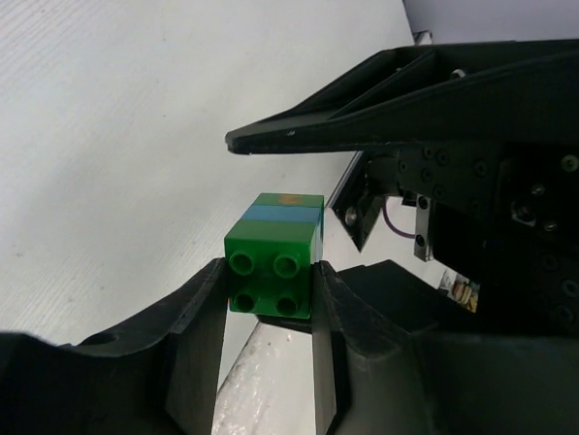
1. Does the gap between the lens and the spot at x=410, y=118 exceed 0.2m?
Nope
